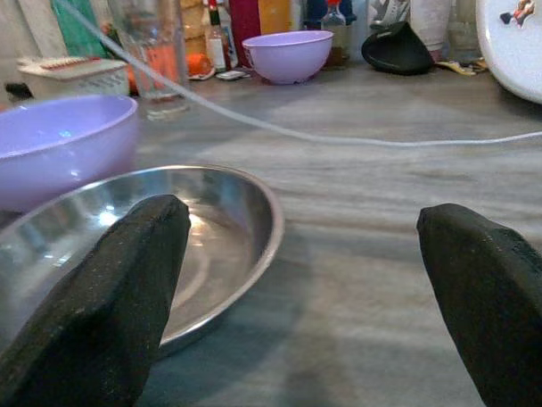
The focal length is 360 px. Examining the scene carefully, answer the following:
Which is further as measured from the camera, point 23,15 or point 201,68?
point 23,15

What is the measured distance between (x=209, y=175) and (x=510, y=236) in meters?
0.187

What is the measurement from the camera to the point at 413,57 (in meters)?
0.525

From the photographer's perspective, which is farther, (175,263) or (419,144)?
(419,144)

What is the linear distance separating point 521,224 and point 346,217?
99 millimetres

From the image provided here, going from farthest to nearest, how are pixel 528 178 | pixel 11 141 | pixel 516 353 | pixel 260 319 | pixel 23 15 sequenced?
1. pixel 23 15
2. pixel 11 141
3. pixel 528 178
4. pixel 260 319
5. pixel 516 353

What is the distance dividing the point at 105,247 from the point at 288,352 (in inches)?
4.22

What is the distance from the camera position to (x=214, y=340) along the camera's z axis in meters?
0.162

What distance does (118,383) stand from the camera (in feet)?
0.209

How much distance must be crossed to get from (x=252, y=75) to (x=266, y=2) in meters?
0.123

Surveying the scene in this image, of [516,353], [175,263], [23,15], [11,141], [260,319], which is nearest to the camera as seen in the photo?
[516,353]

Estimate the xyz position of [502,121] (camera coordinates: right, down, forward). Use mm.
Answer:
(220, -77, 340)

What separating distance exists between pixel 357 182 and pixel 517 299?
0.212 meters

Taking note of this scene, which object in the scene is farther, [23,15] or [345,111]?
[23,15]

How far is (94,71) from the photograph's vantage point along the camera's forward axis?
50.2 centimetres

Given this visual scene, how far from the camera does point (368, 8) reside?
1.925 feet

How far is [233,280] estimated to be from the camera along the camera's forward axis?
182mm

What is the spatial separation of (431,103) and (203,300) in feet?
1.163

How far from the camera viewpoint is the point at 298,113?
42.6cm

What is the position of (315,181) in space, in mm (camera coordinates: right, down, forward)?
(34, -17, 277)

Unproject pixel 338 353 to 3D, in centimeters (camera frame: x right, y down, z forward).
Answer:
(2.8, 6.2, 15.0)

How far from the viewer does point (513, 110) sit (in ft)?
1.196

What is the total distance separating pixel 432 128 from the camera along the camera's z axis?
0.344m
